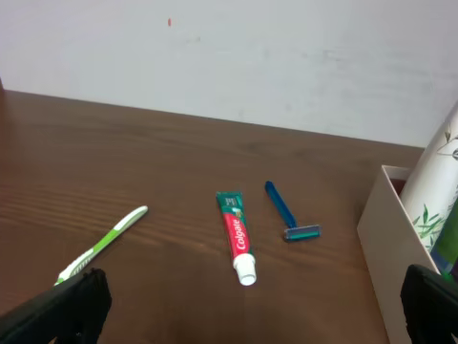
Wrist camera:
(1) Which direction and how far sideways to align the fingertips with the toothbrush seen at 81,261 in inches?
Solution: For the toothbrush: 6.2 inches to the left.
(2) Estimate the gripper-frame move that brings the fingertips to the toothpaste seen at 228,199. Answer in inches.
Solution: The TCP reaches the toothpaste seen at 228,199 after a tool-frame translation of 1.0 inches to the left, 5.0 inches down and 10.3 inches forward.
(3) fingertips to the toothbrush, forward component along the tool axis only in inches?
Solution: 6.0 inches along the approach axis.
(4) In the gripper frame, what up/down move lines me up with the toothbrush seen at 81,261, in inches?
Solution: The up/down move of the end effector in its own frame that lines it up with the toothbrush seen at 81,261 is 5.1 inches down.
